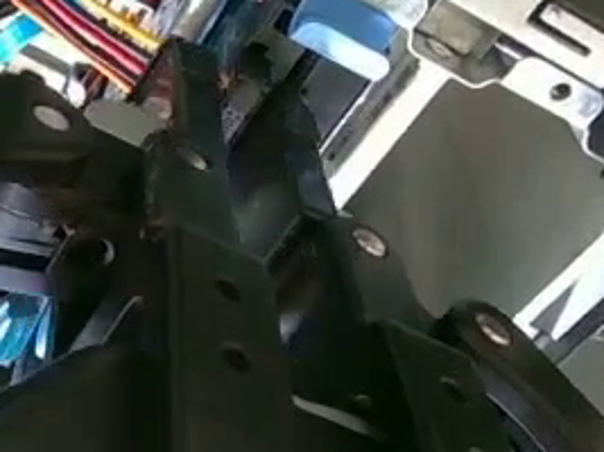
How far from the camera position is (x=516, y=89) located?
0.502 feet

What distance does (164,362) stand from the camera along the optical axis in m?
0.08

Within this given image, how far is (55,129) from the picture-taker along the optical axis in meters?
0.11

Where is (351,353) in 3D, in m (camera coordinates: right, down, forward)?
(0.006, 0.015, 0.111)

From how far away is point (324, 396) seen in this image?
0.368 feet

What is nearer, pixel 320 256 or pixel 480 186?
pixel 320 256

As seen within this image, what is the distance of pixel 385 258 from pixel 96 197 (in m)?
0.04

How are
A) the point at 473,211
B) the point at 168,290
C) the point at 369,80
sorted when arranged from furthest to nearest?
the point at 473,211 → the point at 369,80 → the point at 168,290

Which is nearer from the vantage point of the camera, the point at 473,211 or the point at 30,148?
the point at 30,148

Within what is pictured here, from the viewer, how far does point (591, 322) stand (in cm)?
16.6

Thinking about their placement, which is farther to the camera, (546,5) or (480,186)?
(480,186)

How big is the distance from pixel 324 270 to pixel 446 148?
15.6 cm

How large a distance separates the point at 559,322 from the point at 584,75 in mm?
50

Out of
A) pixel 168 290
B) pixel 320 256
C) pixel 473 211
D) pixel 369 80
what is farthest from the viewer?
pixel 473 211

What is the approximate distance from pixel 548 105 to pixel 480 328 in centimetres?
4.8

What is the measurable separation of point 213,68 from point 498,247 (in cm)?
8.7

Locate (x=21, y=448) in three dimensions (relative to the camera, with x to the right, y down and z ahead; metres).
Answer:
(-0.023, 0.018, 0.073)

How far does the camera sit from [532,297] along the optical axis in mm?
171

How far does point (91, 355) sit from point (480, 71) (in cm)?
9.1

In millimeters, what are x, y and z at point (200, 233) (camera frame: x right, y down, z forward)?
(-12, 1, 102)

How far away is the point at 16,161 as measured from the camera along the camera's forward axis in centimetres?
10.0

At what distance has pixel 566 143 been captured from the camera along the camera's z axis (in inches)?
7.84

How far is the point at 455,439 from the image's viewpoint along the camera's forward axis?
0.307ft
